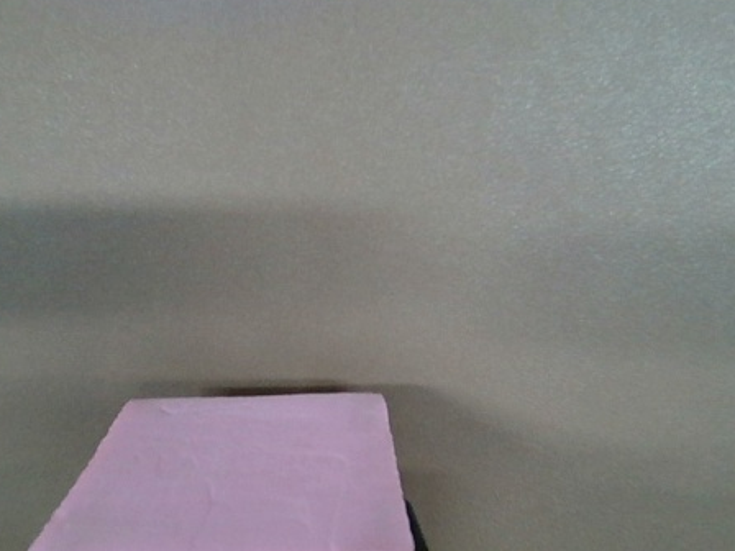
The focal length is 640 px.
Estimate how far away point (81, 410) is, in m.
0.184
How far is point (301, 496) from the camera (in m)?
0.116
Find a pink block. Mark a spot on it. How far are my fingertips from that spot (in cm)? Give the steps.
Where the fingertips would meet: at (252, 523), depth ≈ 16.4 cm
Pink block: at (241, 504), depth ≈ 11.4 cm
Ahead = object depth − fingertip depth = 11.4 − 16.4 = -5.0 cm
Right of the fingertips ≈ 0.1 cm
Down from the fingertips ≈ -2.2 cm
Total distance = √(ahead² + right² + down²) = √((-5.0)² + 0.1² + (-2.2)²) = 5.5 cm
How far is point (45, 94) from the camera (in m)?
0.170
